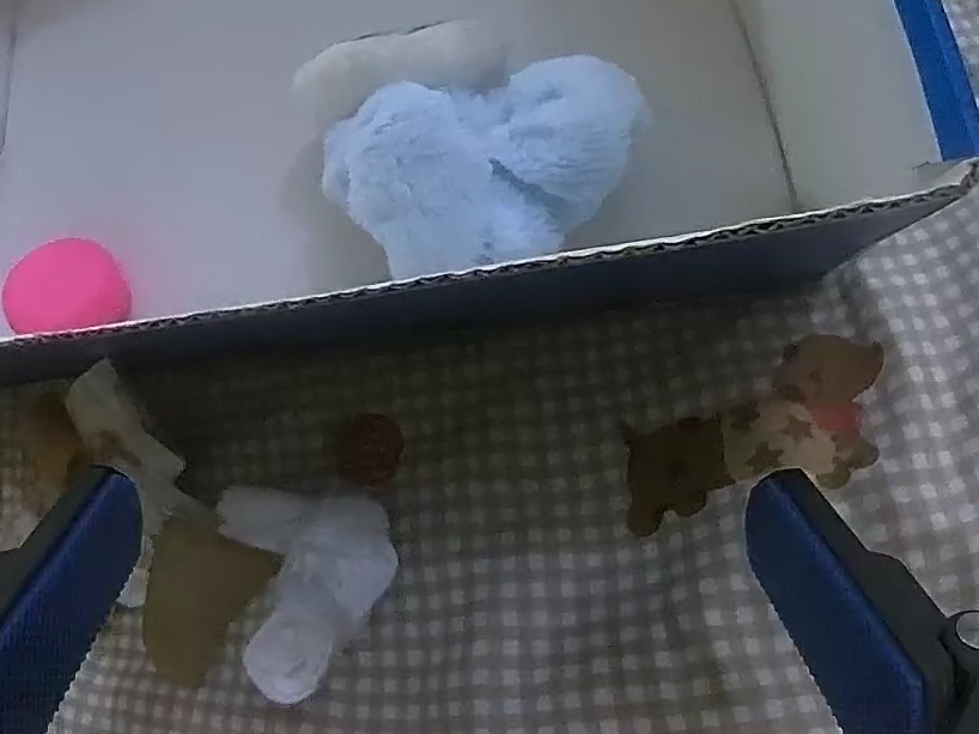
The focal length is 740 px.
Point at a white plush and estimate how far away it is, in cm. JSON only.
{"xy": [394, 55], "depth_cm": 20.1}
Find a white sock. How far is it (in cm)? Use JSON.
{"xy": [322, 588], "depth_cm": 15.1}
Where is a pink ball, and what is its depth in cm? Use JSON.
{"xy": [65, 285], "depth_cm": 23.5}
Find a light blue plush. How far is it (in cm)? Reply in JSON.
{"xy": [478, 169], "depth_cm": 16.1}
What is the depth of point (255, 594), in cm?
18.7
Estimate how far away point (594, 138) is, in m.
0.166
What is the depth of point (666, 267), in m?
0.122
